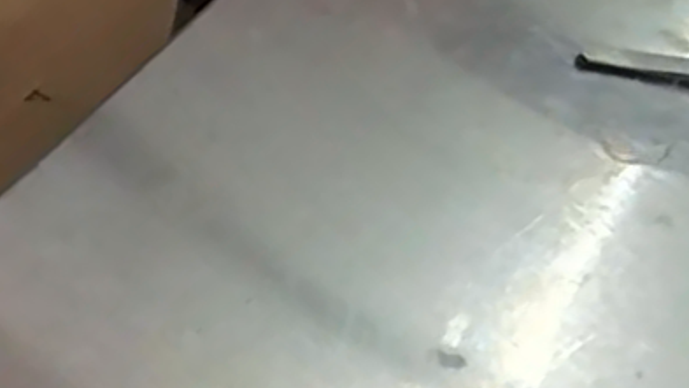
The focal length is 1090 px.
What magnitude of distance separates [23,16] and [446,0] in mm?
1175

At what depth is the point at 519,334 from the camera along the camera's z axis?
0.33 meters

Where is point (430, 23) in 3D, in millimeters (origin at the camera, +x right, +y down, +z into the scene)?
(32, -65, 436)

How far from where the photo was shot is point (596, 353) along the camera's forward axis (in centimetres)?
33.4

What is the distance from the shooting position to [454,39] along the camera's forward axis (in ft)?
1.43

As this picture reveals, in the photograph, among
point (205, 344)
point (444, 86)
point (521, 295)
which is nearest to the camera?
point (205, 344)

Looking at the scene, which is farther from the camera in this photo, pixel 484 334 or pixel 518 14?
pixel 518 14

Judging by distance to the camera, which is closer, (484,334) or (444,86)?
(484,334)

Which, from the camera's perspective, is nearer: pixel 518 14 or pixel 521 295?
pixel 521 295

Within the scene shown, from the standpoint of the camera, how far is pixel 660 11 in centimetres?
45.0

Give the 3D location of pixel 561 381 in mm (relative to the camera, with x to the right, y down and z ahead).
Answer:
(63, 55, 325)

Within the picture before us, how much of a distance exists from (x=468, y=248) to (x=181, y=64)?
120 mm

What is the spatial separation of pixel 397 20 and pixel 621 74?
3.36 inches

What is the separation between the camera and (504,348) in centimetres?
32.7

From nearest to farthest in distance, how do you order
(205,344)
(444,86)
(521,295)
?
(205,344), (521,295), (444,86)

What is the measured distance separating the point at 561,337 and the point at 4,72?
1204 mm

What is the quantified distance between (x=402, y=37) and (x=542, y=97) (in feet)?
0.19

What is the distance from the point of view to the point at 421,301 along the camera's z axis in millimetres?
337

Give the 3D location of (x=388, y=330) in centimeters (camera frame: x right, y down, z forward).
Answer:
(1.3, 4.1, 32.4)

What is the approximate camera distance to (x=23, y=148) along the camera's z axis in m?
1.37

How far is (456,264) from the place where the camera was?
1.160 ft

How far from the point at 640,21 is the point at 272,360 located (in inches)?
8.69

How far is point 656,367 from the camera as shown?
0.33 meters
